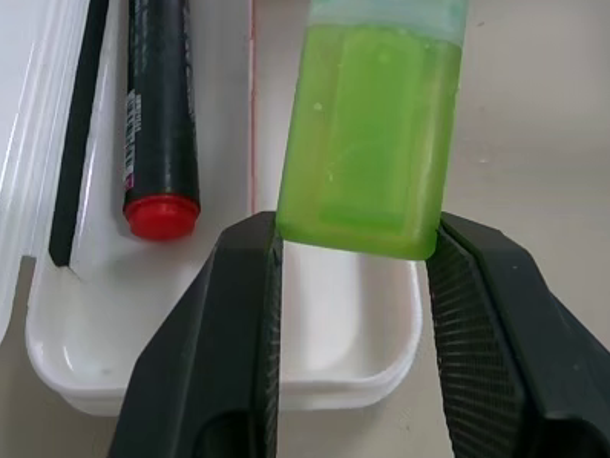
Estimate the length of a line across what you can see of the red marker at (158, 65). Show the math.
Real span ~ 1.7 cm
Edge pixels: (127, 65), (190, 65)
Apparent span = 190 - 127 = 63 px
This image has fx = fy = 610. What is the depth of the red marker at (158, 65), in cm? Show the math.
Depth = focal length * real span / apparent span = 610 * 1.7 / 63 = 16.5 cm
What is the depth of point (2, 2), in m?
0.15
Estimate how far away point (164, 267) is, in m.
0.15
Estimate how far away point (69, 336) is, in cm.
13.7
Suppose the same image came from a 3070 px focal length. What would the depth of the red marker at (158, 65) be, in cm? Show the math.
Depth = focal length * real span / apparent span = 3070 * 1.7 / 63 = 82.8 cm
